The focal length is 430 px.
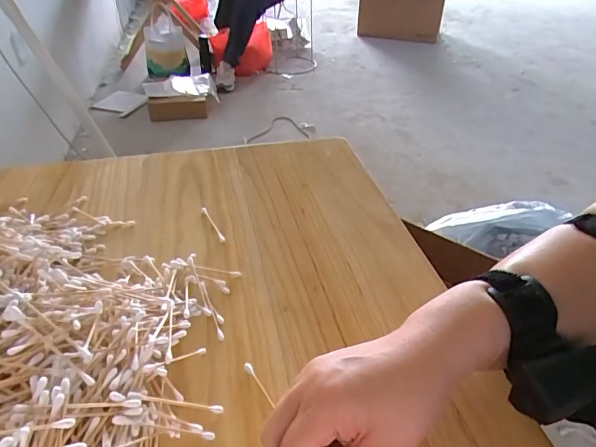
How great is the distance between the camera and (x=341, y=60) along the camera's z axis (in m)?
2.43

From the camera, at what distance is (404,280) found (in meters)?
0.44

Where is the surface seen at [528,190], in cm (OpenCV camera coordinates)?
(77.2, -11.1, 143.1)

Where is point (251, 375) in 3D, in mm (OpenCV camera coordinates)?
(-37, 123, 349)

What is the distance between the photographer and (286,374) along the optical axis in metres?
0.36

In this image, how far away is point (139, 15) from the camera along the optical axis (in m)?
2.30

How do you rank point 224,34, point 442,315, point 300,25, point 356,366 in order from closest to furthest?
1. point 356,366
2. point 442,315
3. point 224,34
4. point 300,25

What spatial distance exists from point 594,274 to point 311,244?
269mm

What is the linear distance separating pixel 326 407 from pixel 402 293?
0.668ft

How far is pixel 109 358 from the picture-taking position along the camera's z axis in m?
0.31

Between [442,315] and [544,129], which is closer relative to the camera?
[442,315]

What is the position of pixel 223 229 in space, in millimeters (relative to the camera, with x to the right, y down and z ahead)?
(-86, 7, 498)

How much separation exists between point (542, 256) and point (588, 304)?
4.5 cm

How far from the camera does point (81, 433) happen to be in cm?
27.0

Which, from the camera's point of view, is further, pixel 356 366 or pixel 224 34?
pixel 224 34

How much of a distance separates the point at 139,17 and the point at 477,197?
77.68 inches

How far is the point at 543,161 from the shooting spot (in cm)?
159.7

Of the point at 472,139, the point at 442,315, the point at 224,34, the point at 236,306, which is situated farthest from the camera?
the point at 224,34

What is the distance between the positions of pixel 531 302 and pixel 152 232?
0.39m

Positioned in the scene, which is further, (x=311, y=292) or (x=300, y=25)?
(x=300, y=25)

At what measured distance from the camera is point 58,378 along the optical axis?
0.29 m

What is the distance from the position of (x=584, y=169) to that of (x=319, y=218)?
4.725ft

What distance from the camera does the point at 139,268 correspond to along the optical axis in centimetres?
43.8
